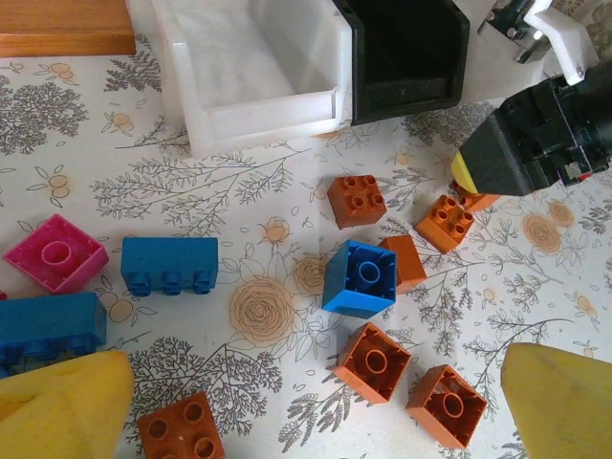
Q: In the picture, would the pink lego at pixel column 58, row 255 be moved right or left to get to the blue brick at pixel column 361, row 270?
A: right
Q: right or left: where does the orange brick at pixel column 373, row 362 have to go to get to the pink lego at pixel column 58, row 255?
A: left
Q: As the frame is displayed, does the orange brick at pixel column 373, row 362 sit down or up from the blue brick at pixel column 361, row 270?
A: down
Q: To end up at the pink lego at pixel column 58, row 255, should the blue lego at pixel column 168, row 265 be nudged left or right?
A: left
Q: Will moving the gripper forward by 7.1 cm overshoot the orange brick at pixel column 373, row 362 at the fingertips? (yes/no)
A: No
